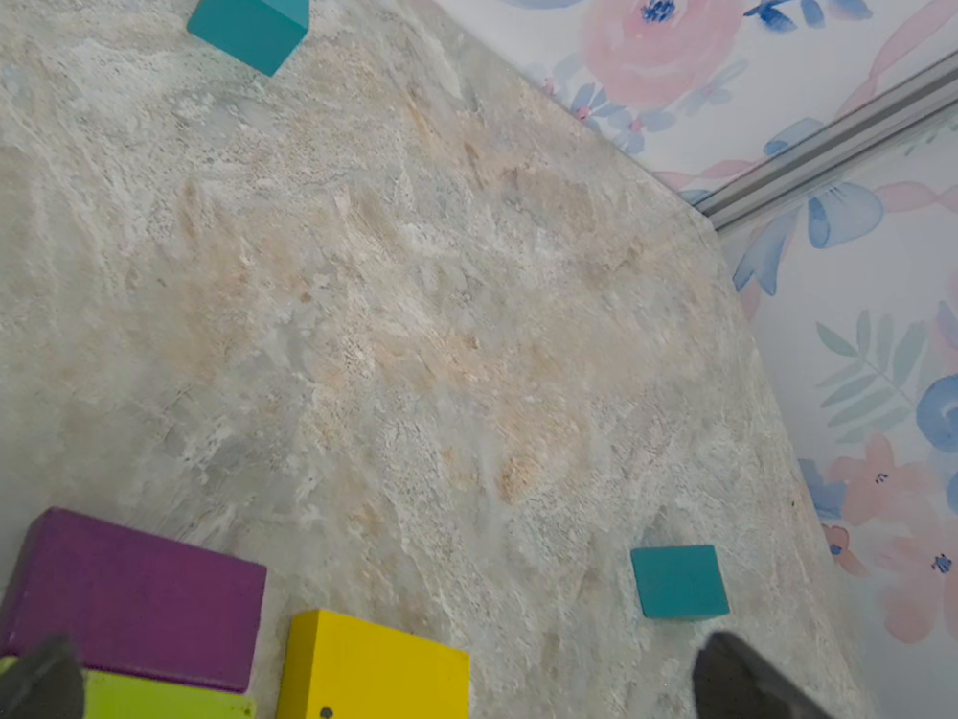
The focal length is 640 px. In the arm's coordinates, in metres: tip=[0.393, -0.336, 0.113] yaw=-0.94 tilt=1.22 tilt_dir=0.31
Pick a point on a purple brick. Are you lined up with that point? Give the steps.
Purple brick: pixel (153, 604)
Where the gripper would land if lowered straight down: (154, 706)
Error right in the picture ≈ -0.005 m
Error up in the picture ≈ 0.020 m
Picture right, in the arm's axes = (cos(yaw), sin(yaw)) = (cos(-0.94), sin(-0.94)) = (0.590, -0.808)
Picture up, in the arm's axes = (-sin(yaw), cos(yaw)) = (0.808, 0.590)
Move = error right × picture right + error up × picture up = -0.005 × (0.590, -0.808) + 0.020 × (0.808, 0.590) = (0.013, 0.016) m
Goal = tip + move = (0.393, -0.336) + (0.013, 0.016) = (0.406, -0.320) m
Length of the move = √(0.013² + 0.016²) = 0.021 m
Lined up (within 0.02 m)? 0.021 ≥ 0.02, so no
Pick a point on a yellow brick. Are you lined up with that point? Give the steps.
Yellow brick: pixel (377, 687)
Where the gripper would land if lowered straight down: (154, 706)
Error right in the picture ≈ 0.064 m
Error up in the picture ≈ 0.008 m
Picture right, in the arm's axes = (cos(yaw), sin(yaw)) = (cos(-0.94), sin(-0.94)) = (0.590, -0.808)
Picture up, in the arm's axes = (-sin(yaw), cos(yaw)) = (0.808, 0.590)
Move = error right × picture right + error up × picture up = 0.064 × (0.590, -0.808) + 0.008 × (0.808, 0.590) = (0.044, -0.047) m
Goal = tip + move = (0.393, -0.336) + (0.044, -0.047) = (0.437, -0.383) m
Length of the move = √(0.044² + (-0.047)²) = 0.064 m
Lined up (within 0.02 m)? 0.064 ≥ 0.02, so no
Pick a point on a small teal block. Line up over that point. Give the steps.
Small teal block: pixel (249, 16)
Where the gripper would land if lowered straight down: (154, 706)
Error right in the picture ≈ -0.017 m (measured parallel to the ground, though from here the point appears right of the landing spot)
Error up in the picture ≈ 0.222 m
Picture right, in the arm's axes = (cos(yaw), sin(yaw)) = (cos(-0.94), sin(-0.94)) = (0.590, -0.808)
Picture up, in the arm's axes = (-sin(yaw), cos(yaw)) = (0.808, 0.590)
Move = error right × picture right + error up × picture up = -0.017 × (0.590, -0.808) + 0.222 × (0.808, 0.590) = (0.169, 0.145) m
Goal = tip + move = (0.393, -0.336) + (0.169, 0.145) = (0.562, -0.191) m
Length of the move = √(0.169² + 0.145²) = 0.223 m
Already lined up (within 0.02 m)? 0.223 ≥ 0.02, so no
